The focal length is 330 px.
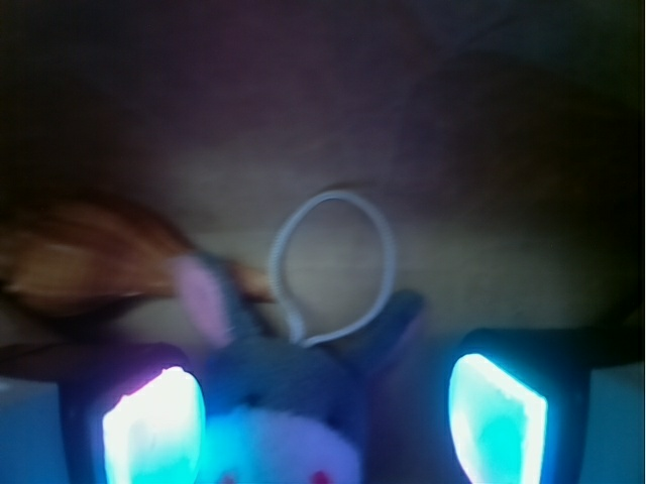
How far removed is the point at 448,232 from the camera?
0.086m

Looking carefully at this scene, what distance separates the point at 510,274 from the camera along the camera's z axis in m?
0.082

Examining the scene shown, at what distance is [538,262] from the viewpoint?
8.2cm

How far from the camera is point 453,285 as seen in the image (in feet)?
0.278

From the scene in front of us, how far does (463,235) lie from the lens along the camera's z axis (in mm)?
86

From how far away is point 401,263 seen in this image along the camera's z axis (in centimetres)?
8.7

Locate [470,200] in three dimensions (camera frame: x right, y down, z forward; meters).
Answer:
(0.043, -0.012, 0.086)

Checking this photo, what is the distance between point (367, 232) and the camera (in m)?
0.089

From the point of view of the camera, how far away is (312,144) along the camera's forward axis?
0.089 m

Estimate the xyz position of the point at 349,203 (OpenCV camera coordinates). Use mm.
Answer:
(11, -12, 89)

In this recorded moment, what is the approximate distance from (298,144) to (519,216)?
6.1 cm

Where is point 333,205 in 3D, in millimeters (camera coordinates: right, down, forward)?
(7, -11, 89)

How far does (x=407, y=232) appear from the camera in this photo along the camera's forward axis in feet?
0.288

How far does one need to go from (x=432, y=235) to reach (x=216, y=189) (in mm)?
59
